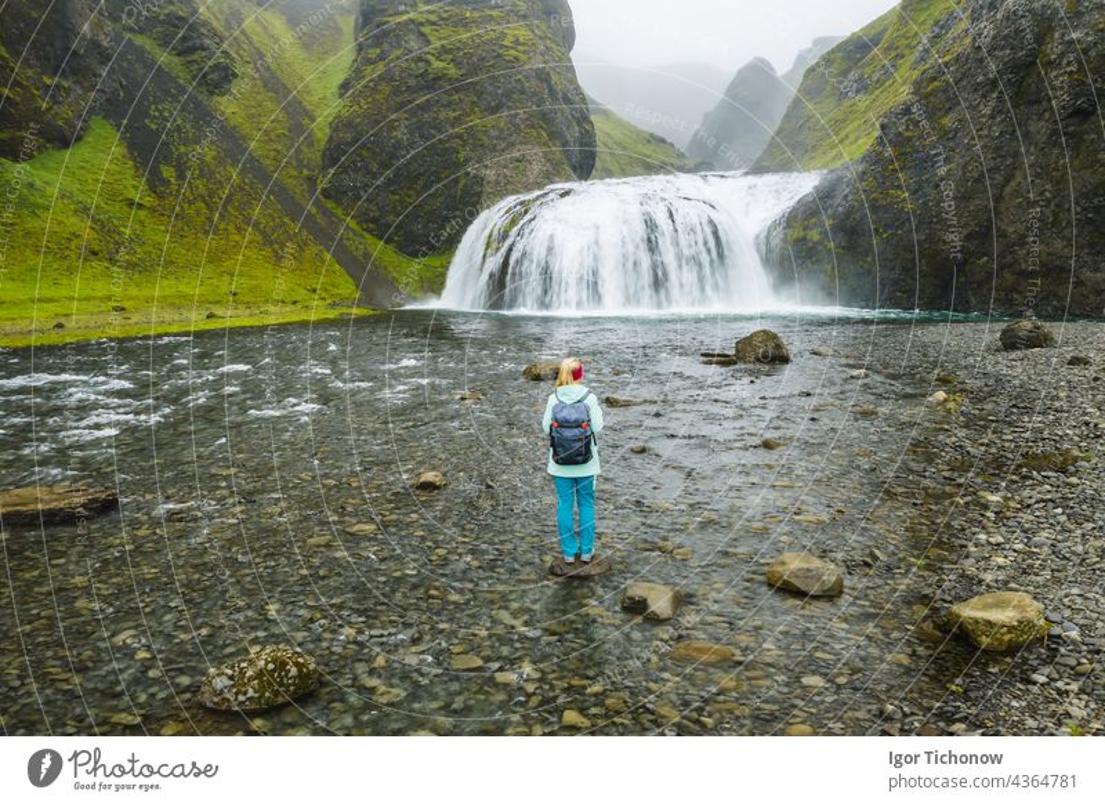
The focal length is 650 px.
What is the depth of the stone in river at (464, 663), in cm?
678.9
